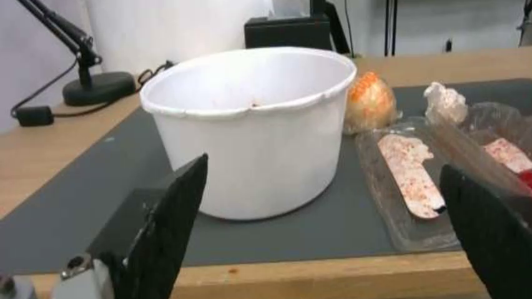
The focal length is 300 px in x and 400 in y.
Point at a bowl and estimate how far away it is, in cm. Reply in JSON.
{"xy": [273, 87], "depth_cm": 42.1}
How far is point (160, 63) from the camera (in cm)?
85.0
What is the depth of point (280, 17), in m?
0.723
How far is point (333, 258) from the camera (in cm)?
25.3
